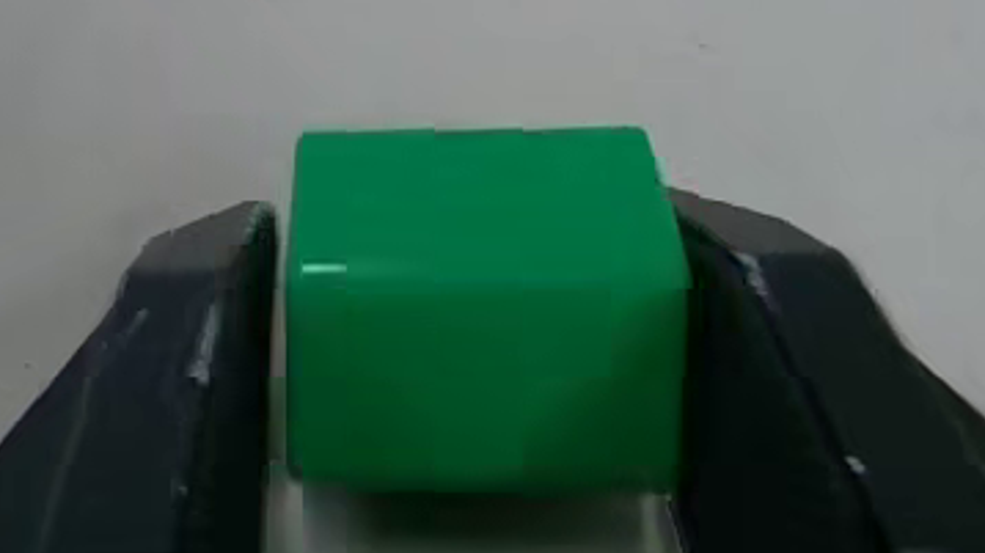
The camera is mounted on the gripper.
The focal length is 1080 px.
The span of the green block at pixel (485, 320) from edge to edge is 3 centimeters.
